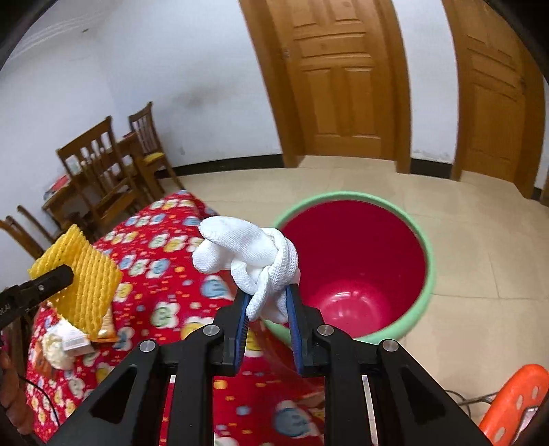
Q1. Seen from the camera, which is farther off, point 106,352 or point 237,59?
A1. Point 237,59, it's more distant.

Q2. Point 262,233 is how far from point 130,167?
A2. Around 159.7 centimeters.

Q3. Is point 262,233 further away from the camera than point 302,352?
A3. yes

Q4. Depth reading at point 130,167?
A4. Approximately 125.5 centimeters.

